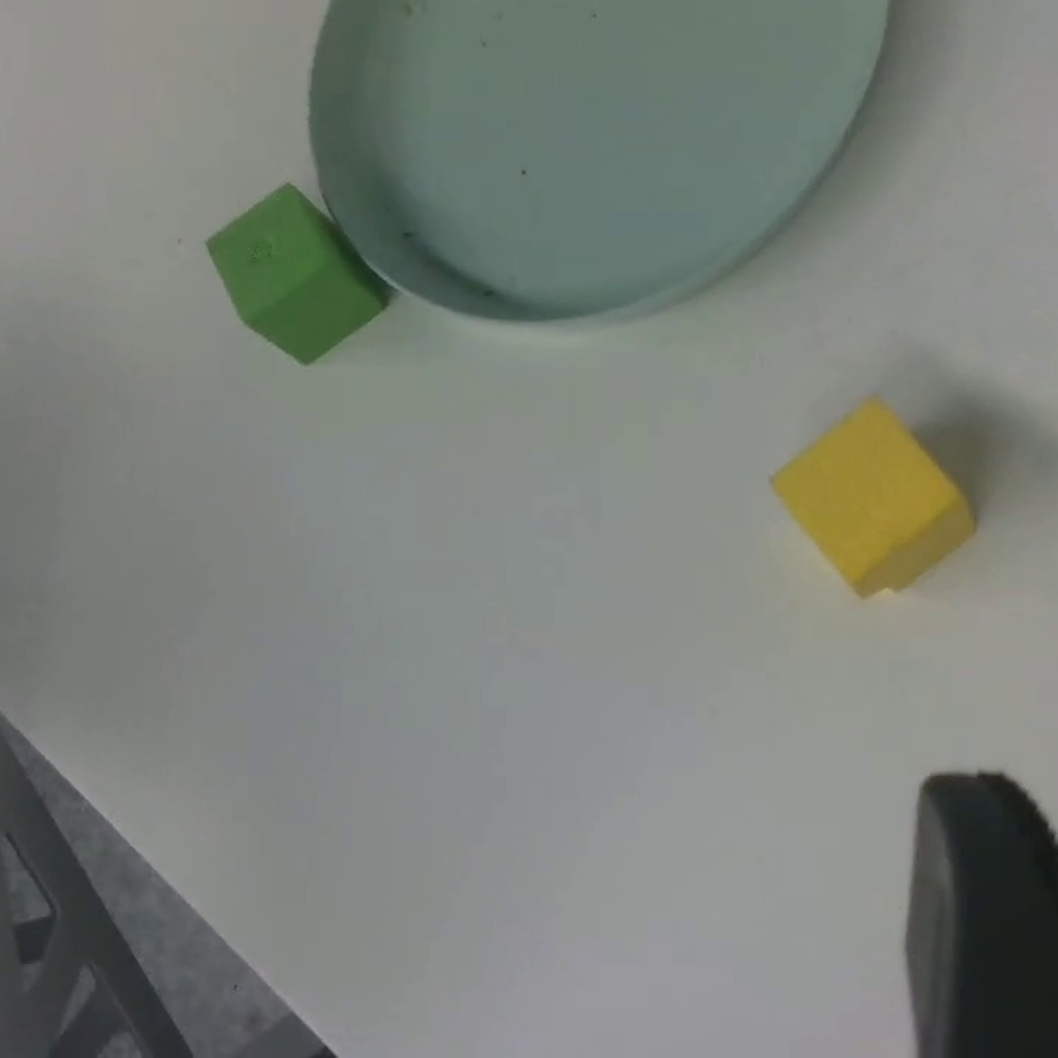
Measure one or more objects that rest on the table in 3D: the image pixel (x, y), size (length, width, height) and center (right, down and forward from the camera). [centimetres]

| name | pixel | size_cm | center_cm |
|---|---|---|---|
| yellow cube | [867, 494] | [3.8, 3.4, 3.5] | [8.9, -0.3, 33.6] |
| green cube | [288, 274] | [3.8, 3.7, 3.5] | [-6.9, -7.9, 42.7] |

